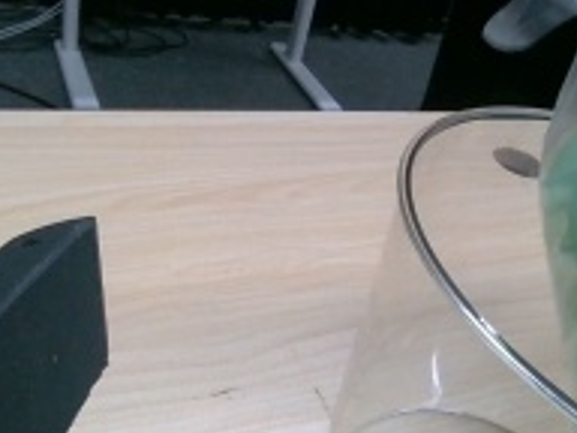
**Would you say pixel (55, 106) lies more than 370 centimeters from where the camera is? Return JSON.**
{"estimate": false}

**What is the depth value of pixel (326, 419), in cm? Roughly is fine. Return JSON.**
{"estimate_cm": 30}

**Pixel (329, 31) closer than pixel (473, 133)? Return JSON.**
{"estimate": false}

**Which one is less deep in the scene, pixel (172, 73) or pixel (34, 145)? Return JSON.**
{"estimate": "pixel (34, 145)"}

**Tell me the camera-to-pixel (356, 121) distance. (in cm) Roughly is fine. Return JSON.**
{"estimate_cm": 55}

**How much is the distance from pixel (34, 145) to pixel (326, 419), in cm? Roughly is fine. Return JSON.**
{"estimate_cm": 26}

